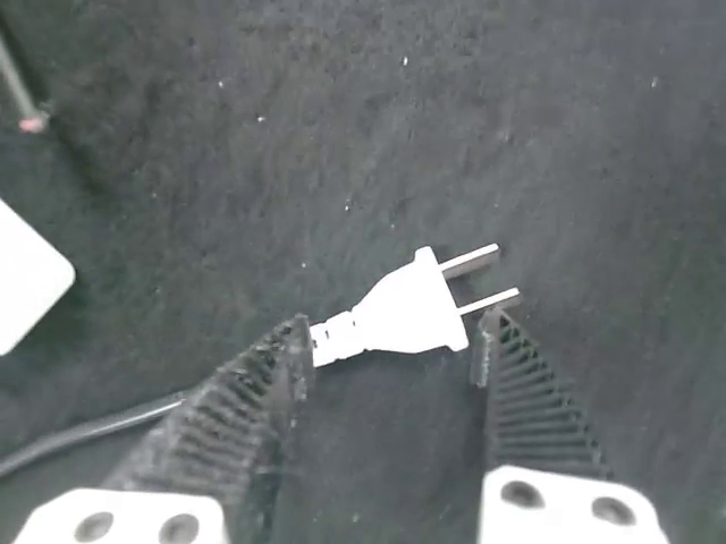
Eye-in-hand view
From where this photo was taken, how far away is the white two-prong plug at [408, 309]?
Close to 5.1 inches.
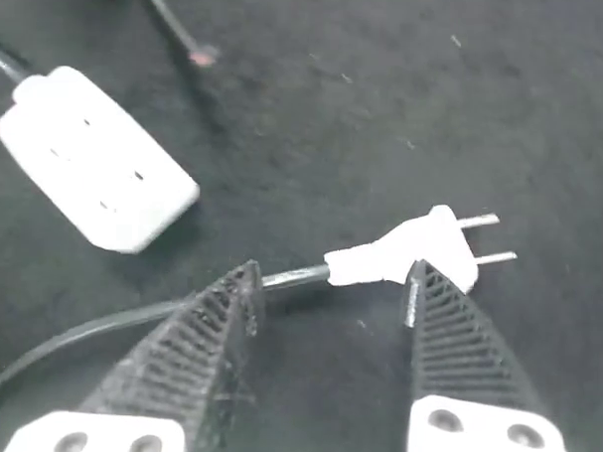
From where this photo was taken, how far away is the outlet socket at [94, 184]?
Close to 4.8 inches.
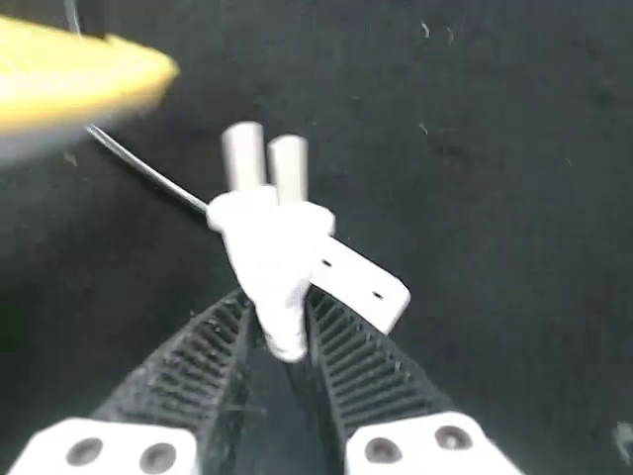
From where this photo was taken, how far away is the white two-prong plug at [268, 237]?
Close to 4.2 inches.
